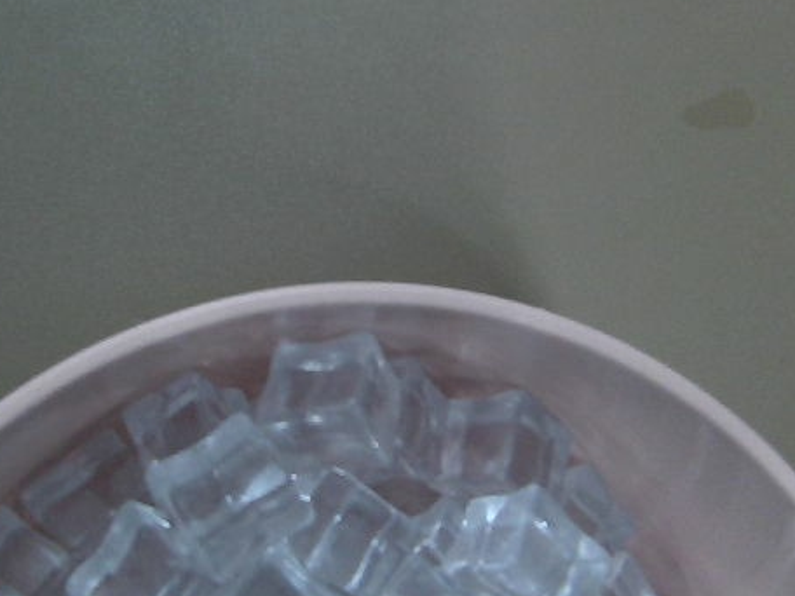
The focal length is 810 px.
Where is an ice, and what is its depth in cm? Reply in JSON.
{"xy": [328, 405], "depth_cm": 17.3}
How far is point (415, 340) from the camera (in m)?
0.16
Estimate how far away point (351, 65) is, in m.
0.23
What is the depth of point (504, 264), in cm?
23.4
